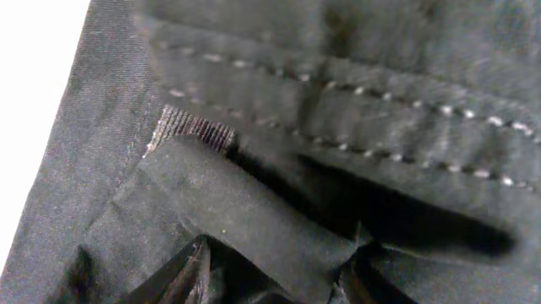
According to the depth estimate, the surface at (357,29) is 87 mm from the camera.
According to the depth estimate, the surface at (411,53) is 84 mm from the camera.
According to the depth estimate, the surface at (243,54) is 90 mm from the camera.
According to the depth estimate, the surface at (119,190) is 100 mm from the camera.
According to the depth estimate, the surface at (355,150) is 86 mm from the camera.
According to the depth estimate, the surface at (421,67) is 84 mm from the camera.
